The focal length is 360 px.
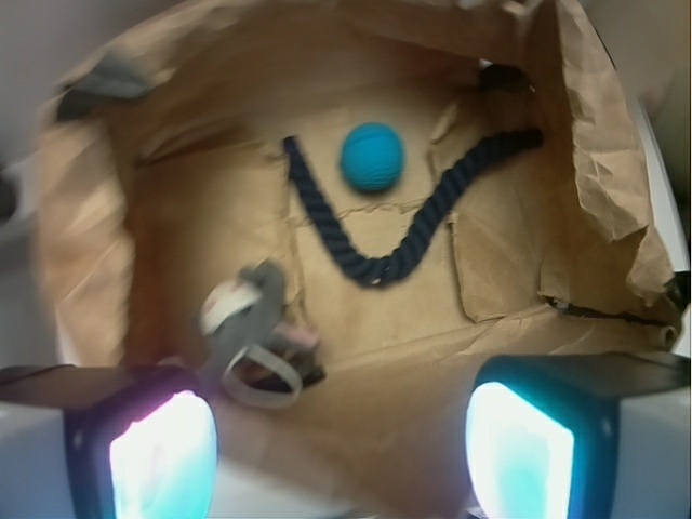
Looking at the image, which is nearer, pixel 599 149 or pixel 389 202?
pixel 599 149

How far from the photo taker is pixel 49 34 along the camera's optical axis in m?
0.22

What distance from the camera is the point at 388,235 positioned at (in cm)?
24.0

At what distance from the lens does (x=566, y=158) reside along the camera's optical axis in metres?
0.20

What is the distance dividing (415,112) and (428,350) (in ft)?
0.52

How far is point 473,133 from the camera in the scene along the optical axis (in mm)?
232

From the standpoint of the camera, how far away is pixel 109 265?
5.24 inches

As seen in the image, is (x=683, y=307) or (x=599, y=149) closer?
(x=683, y=307)

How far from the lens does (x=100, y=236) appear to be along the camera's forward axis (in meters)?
0.13

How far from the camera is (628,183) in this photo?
0.14 meters

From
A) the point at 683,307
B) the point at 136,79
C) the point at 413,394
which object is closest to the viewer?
the point at 683,307

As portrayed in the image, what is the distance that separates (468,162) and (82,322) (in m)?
0.22

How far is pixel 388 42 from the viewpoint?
0.707 ft

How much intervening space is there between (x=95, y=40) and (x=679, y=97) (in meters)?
0.55

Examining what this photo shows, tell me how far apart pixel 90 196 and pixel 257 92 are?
5.18 inches

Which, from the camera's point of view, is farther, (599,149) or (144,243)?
(144,243)

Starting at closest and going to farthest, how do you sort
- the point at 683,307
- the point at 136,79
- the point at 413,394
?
the point at 683,307 → the point at 136,79 → the point at 413,394

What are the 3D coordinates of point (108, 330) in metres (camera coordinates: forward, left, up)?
(0.119, 0.075, -0.023)

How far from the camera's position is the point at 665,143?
0.36 meters

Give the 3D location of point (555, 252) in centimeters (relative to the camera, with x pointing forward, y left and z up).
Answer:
(21.8, -14.2, 0.8)

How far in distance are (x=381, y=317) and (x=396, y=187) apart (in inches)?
3.44

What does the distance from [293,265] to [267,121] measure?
0.322 feet

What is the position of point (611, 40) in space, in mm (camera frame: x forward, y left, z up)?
(208, -185, 146)
